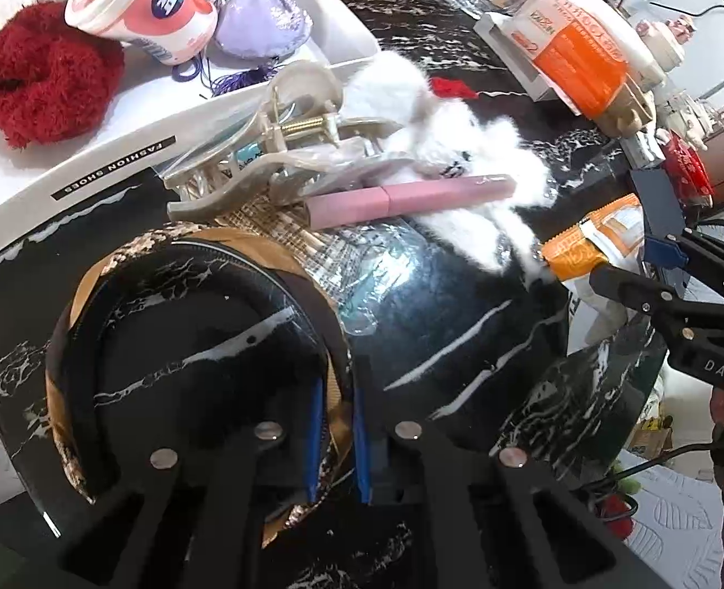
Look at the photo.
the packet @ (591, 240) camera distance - 16.0 centimeters.
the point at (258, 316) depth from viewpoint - 15.3 centimeters.
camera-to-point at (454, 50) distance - 24.8 centimeters.
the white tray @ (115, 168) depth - 12.3 centimeters.
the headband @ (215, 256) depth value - 10.8 centimeters.
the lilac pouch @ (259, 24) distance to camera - 14.6 centimeters.
